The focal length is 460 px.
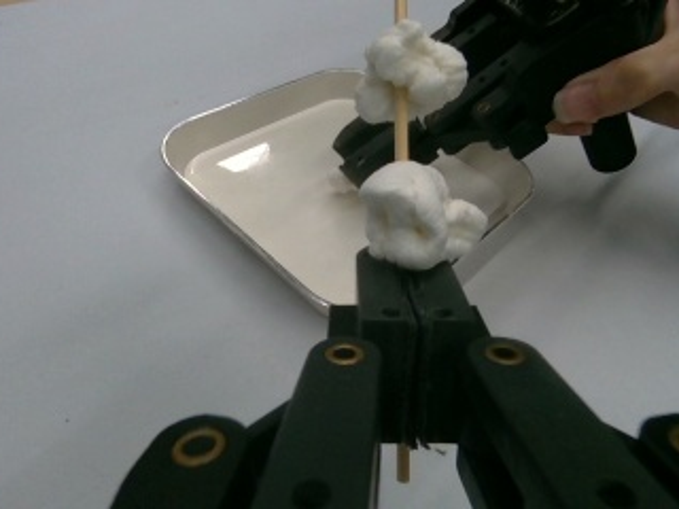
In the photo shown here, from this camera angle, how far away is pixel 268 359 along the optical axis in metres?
0.174

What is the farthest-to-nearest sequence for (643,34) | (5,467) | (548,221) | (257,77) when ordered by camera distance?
(257,77)
(548,221)
(643,34)
(5,467)

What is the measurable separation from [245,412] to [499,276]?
0.424 ft

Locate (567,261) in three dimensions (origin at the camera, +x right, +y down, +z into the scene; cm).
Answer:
(11.4, 0.4, 22.6)

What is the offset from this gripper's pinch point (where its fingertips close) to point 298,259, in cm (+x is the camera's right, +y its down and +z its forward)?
(-3.1, -0.5, 9.3)

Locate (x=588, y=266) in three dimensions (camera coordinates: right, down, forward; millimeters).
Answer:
(125, 6, 226)

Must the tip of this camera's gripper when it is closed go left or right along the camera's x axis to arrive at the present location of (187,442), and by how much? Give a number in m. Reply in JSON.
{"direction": "left", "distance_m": 0.032}

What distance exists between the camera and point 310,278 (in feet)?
0.655

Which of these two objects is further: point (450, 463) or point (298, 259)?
point (298, 259)

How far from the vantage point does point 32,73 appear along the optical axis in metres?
0.285

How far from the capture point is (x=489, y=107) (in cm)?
19.5

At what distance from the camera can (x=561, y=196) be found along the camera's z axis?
26.1 cm

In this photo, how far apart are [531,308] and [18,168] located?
10.00 inches

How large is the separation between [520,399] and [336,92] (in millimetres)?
267

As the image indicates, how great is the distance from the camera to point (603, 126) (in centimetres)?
22.1

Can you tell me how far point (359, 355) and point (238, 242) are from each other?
0.487 ft

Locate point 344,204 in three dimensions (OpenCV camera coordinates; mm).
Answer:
(3, -25, 233)

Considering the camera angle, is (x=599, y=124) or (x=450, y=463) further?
(x=599, y=124)

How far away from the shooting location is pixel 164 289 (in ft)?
0.623

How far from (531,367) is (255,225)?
0.167 metres

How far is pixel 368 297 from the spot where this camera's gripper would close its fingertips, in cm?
2.7

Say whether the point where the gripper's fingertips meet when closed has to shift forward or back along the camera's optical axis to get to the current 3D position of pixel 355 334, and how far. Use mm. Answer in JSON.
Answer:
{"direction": "back", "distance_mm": 28}

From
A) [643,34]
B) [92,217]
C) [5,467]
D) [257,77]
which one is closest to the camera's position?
[5,467]

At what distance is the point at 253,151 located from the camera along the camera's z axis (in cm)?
25.4

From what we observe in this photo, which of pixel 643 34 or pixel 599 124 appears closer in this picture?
pixel 643 34

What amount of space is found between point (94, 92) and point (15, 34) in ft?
0.307

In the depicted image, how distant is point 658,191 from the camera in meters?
0.275
